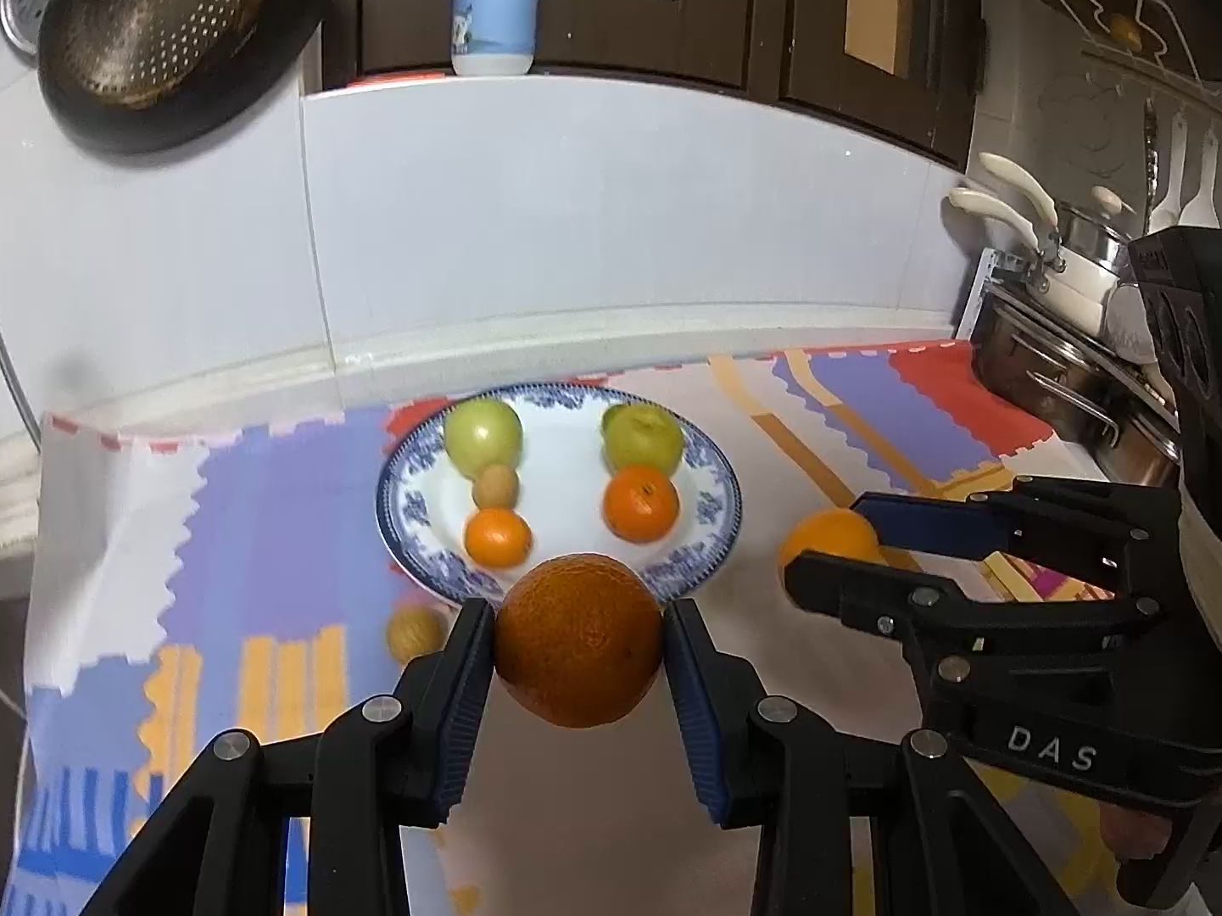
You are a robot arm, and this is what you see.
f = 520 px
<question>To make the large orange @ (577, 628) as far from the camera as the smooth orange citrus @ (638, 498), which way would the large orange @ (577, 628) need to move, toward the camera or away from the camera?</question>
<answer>away from the camera</answer>
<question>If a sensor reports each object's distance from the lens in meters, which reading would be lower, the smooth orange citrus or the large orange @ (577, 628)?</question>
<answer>the large orange</answer>
